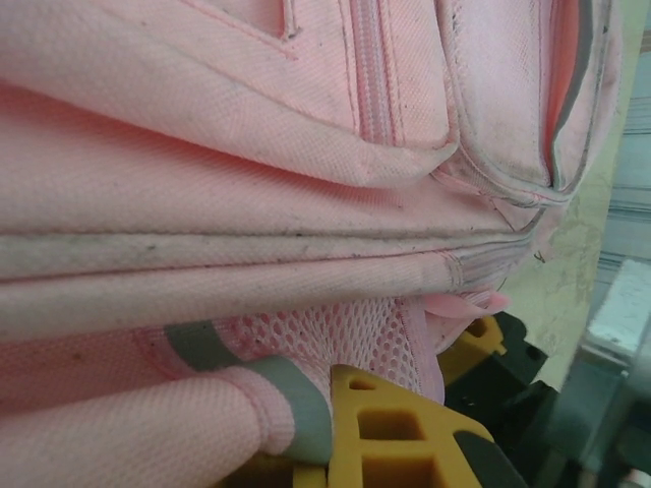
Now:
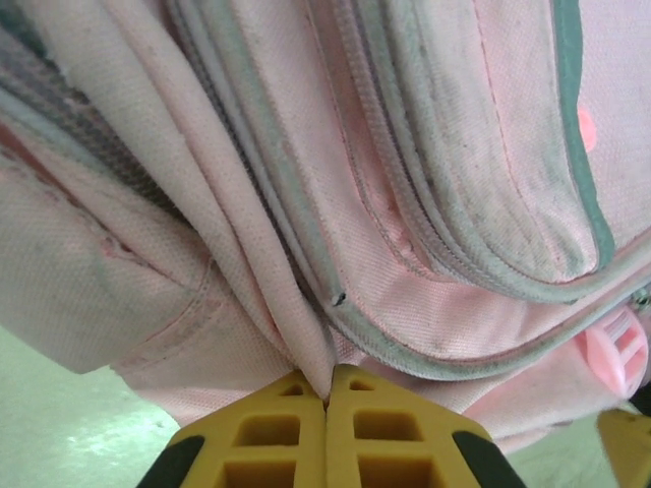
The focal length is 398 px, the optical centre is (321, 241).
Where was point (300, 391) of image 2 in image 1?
on the gripper
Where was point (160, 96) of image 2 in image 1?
out of view
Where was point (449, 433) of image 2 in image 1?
on the gripper
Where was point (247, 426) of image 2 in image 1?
on the gripper
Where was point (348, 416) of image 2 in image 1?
on the gripper
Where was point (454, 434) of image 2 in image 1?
on the gripper
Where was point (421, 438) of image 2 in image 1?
on the gripper
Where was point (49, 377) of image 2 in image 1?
out of view
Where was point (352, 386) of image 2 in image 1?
on the gripper
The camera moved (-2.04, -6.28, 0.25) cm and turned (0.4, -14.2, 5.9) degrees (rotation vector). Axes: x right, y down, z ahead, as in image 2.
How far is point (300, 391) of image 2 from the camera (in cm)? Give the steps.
Match in image 1: it moves with the camera, so can't triangulate
Depth by eye ~ 8.1 cm
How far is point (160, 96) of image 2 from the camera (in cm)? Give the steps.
Match in image 1: out of view, so can't triangulate
Depth by eye ~ 6.2 cm
